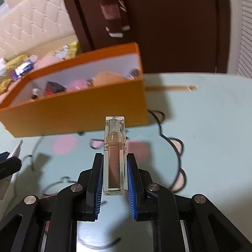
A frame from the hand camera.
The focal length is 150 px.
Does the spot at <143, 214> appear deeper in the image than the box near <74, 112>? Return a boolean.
False
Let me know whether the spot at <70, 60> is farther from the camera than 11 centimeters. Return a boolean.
True
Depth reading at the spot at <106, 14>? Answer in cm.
~52.0 centimeters.
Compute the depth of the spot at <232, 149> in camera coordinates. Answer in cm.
~14.2 centimeters.
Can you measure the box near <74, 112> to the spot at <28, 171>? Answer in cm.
~10.8 centimeters.
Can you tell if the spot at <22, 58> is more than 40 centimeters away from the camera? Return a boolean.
True
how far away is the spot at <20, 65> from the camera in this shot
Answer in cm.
~69.1 centimeters.
